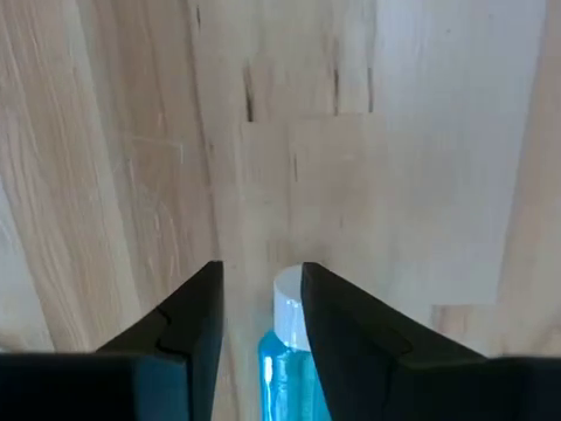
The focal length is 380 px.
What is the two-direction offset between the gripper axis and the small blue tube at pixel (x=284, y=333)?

To line the gripper up with the small blue tube at pixel (x=284, y=333) in its own frame, it should move 0.010 meters to the right and 0.032 meters down.

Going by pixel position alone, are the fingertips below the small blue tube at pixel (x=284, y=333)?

No.

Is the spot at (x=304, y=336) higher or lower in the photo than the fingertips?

The spot at (x=304, y=336) is lower in the photo.

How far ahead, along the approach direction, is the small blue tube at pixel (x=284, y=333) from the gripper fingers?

0.016 meters in the pointing direction.

